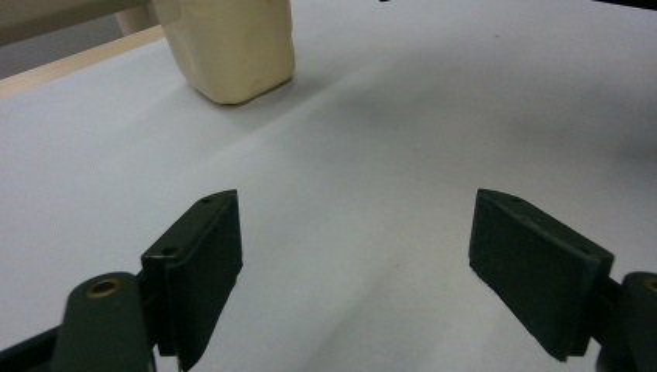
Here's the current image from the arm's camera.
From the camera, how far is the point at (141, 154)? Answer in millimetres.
245 mm
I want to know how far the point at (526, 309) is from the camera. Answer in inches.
3.2 in
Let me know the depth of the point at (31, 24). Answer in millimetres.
1181 mm
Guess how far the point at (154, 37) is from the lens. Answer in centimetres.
41.9 cm
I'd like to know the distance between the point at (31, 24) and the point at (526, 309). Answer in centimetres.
166.5 cm
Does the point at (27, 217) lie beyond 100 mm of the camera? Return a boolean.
true
